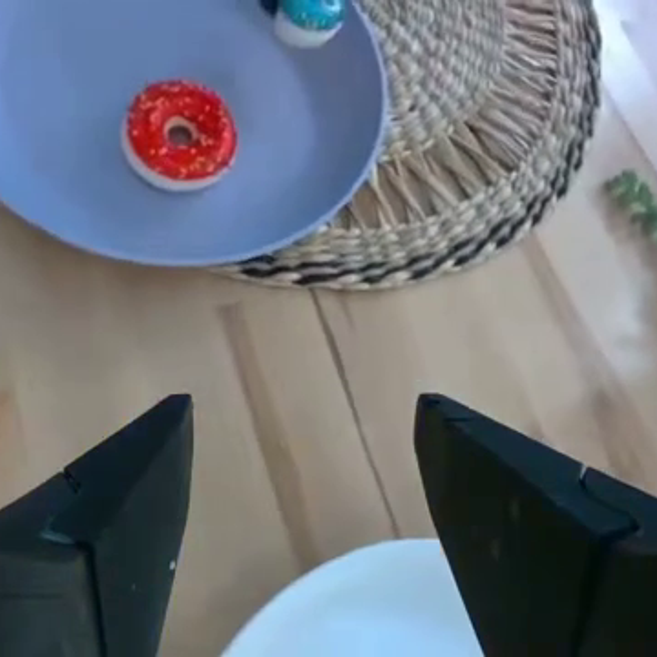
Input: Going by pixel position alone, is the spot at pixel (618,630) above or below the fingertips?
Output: Below.
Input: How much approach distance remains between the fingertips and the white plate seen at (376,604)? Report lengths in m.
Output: ~0.081 metres.
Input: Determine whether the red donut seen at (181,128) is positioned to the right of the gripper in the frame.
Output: No.
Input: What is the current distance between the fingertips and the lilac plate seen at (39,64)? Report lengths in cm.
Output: ~23.7 centimetres.
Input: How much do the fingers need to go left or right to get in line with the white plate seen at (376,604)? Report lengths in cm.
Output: 3.4 centimetres to the right.
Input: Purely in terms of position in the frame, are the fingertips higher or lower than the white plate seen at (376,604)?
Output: Higher.
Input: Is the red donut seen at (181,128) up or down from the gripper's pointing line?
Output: Up.
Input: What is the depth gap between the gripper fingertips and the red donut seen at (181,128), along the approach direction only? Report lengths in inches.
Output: ~6.8 inches.
